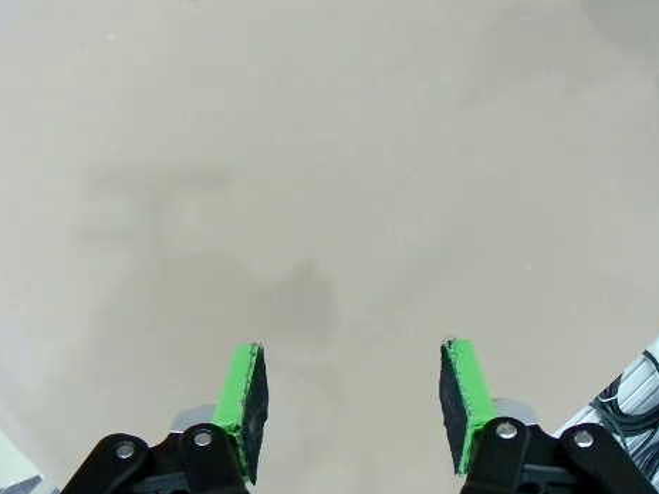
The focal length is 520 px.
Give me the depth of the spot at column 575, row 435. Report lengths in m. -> 0.102
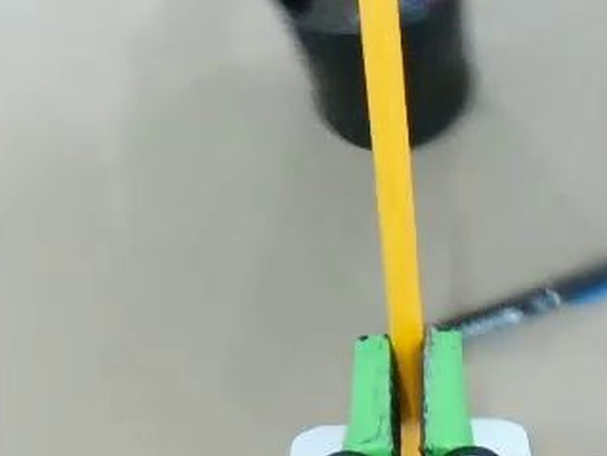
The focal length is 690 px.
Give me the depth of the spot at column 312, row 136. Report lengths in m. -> 0.342
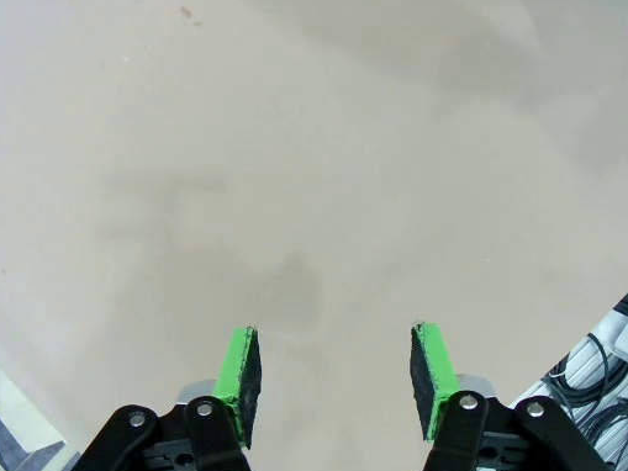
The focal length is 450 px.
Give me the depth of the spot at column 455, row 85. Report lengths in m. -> 0.310
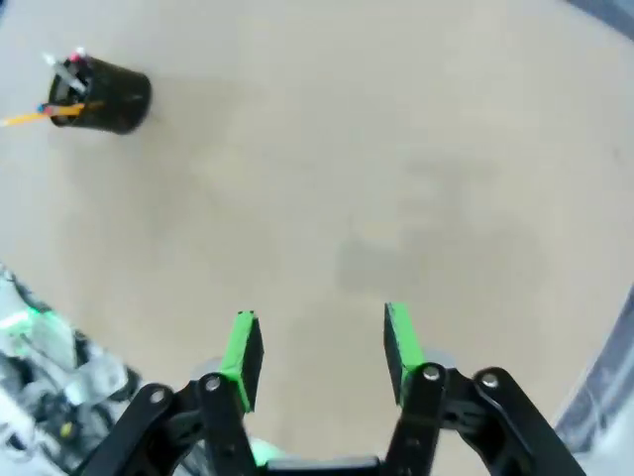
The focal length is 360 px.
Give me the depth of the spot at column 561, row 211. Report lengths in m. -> 0.280
